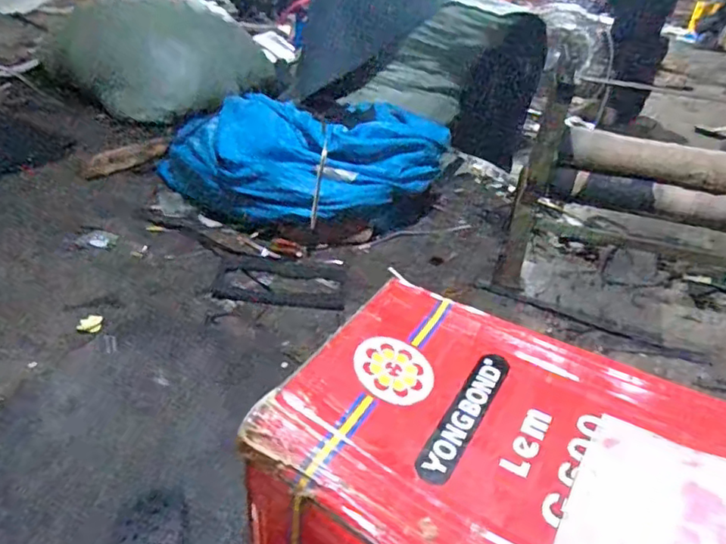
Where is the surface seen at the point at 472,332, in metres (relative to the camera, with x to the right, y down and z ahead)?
(0.098, 0.054, 0.526)

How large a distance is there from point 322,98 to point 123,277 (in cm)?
73.9

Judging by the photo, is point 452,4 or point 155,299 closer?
point 155,299

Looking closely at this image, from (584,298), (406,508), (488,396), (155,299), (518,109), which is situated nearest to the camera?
(406,508)

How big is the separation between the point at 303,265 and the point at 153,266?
0.326 meters

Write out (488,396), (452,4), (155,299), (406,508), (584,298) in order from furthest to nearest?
1. (452,4)
2. (584,298)
3. (155,299)
4. (488,396)
5. (406,508)

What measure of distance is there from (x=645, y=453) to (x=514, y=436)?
3.66 inches

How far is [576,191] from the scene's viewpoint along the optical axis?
130.2 centimetres

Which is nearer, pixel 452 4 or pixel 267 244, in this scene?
pixel 267 244

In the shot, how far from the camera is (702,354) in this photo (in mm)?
1167

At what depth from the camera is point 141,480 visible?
883mm

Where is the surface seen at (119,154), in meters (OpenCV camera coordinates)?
(-0.660, -0.319, 1.603)

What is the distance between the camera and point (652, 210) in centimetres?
127.6

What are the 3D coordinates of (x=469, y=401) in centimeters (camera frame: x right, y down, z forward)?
(8.5, 10.3, 47.0)

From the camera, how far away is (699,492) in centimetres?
40.0

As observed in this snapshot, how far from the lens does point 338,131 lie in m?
1.320

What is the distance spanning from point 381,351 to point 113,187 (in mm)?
1339

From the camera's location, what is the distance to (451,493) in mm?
405

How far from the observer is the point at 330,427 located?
1.381 ft

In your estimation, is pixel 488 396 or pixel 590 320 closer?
pixel 488 396

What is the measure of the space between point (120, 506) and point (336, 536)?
62.7 cm

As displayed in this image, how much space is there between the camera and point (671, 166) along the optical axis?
1.204 meters

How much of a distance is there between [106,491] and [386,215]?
0.870 metres
